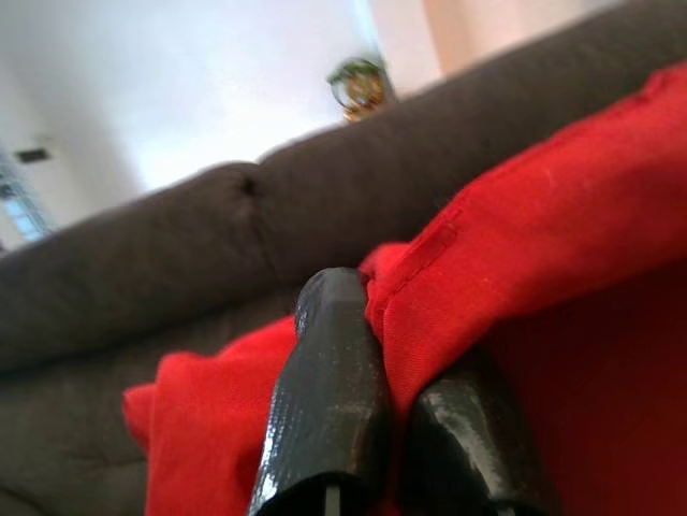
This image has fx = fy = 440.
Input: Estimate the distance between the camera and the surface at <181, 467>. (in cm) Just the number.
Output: 8.3
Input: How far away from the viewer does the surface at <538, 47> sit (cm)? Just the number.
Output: 57.2
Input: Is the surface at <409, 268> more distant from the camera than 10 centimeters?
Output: Nope
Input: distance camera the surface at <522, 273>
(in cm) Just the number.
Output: 5.7
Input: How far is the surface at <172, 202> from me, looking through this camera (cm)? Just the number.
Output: 67.4
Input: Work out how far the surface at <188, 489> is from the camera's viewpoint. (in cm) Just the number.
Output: 8.0
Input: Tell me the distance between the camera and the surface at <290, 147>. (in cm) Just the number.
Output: 65.5
